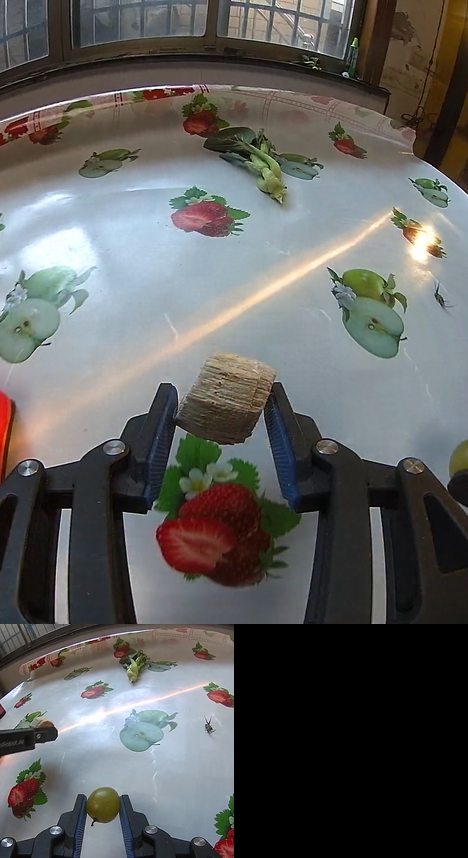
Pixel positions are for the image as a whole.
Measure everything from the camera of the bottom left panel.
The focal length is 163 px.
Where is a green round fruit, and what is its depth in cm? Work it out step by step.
Pixel: (103, 805)
Endpoints: (99, 787), (106, 823)
Span in pixels = sqrt((106 - 99)**2 + (823 - 787)**2) = 37 px
Real span ~ 2.7 cm
Depth = focal length * real span / span in pixels = 163 * 2.7 / 37 = 11.9 cm
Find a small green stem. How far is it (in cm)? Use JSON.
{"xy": [209, 726], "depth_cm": 19.4}
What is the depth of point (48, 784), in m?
0.208
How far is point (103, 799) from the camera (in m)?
0.113
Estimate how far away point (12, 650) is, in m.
1.562
